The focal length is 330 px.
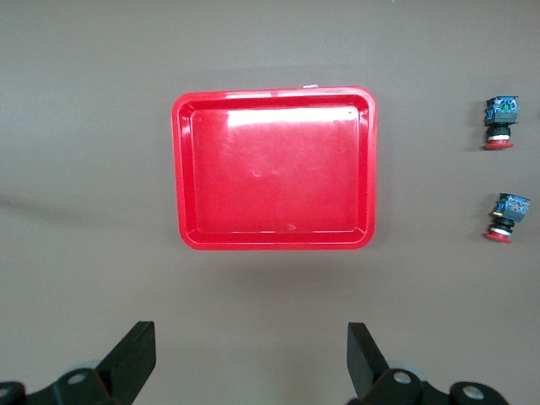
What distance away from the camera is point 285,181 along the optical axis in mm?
580

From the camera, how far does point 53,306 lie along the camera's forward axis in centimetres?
66.3

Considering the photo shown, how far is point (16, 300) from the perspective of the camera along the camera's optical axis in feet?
2.184

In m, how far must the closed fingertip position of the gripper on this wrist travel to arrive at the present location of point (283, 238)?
0.419

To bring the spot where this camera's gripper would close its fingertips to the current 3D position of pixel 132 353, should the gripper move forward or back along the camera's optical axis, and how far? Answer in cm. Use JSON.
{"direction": "back", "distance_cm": 3.7}

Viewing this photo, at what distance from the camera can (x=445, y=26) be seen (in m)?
0.517

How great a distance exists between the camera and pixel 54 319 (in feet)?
2.194

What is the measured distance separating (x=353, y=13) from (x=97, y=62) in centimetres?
44.0

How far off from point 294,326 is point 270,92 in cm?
43.4

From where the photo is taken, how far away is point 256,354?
25.57 inches

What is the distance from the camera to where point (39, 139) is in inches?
23.49

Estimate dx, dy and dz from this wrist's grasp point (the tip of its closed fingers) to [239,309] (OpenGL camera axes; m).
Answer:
(-0.055, -0.138, -0.471)

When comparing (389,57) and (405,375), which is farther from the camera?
(389,57)

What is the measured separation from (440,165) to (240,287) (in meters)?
0.423

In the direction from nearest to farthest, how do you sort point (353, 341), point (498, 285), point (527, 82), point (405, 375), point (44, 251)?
point (405, 375)
point (353, 341)
point (527, 82)
point (498, 285)
point (44, 251)

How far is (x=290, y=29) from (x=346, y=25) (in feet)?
0.295

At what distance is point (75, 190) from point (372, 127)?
0.548 meters

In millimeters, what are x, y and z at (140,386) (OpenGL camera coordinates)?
(-55, -74, -134)

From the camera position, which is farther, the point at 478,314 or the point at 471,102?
the point at 478,314

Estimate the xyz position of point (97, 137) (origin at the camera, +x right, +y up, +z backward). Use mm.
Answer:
(-318, 124, -589)

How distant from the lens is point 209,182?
1.932 ft

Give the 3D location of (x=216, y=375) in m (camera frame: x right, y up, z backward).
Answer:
(-0.115, -0.348, -0.667)

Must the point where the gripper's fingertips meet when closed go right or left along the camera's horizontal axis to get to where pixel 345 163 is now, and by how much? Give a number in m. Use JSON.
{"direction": "right", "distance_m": 0.136}

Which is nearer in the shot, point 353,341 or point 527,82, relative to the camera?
point 353,341

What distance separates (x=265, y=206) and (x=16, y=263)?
51.6cm

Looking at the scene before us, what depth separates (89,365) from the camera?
64.7cm

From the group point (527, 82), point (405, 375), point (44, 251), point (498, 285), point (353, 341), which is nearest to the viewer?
point (405, 375)
